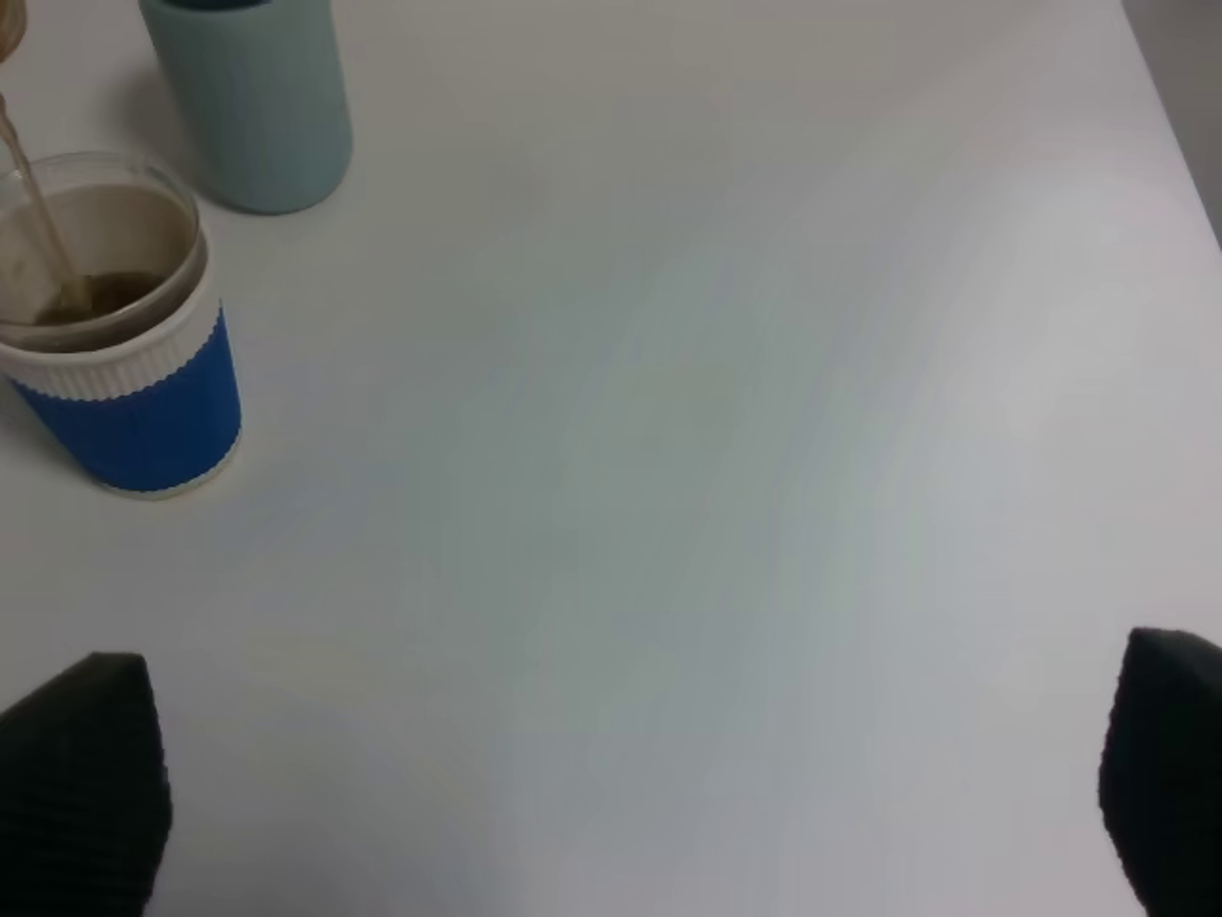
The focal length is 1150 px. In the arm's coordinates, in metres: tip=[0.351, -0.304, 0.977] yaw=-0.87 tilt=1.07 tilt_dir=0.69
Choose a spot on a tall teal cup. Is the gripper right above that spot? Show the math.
Tall teal cup: at (249, 94)
Spot straight below the gripper: below the image
Offset right in the image ≈ -0.127 m
Offset up in the image ≈ 0.307 m
Image right, in the arm's axes = (cos(yaw), sin(yaw)) = (cos(-0.87), sin(-0.87)) = (0.645, -0.764)
Image up, in the arm's axes = (-sin(yaw), cos(yaw)) = (0.764, 0.645)
Move = offset right * image right + offset up * image up = -0.127 * (0.645, -0.764) + 0.307 * (0.764, 0.645) = (0.153, 0.295) m
Goal = tip + move = (0.351, -0.304) + (0.153, 0.295) = (0.504, -0.009) m
Distance to move = sqrt(0.153^2 + 0.295^2) = 0.332 m
Lined up (within 0.02 m)? 0.332 >= 0.02, so no
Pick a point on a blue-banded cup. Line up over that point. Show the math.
Blue-banded cup: at (125, 363)
Spot straight below the gripper: below the image
Offset right in the image ≈ -0.132 m
Offset up in the image ≈ 0.169 m
Image right, in the arm's axes = (cos(yaw), sin(yaw)) = (cos(-0.87), sin(-0.87)) = (0.645, -0.764)
Image up, in the arm's axes = (-sin(yaw), cos(yaw)) = (0.764, 0.645)
Move = offset right * image right + offset up * image up = -0.132 * (0.645, -0.764) + 0.169 * (0.764, 0.645) = (0.044, 0.210) m
Goal = tip + move = (0.351, -0.304) + (0.044, 0.210) = (0.395, -0.094) m
Distance to move = sqrt(0.044^2 + 0.210^2) = 0.215 m
Lined up before moving (within 0.02 m)? 0.215 >= 0.02, so no
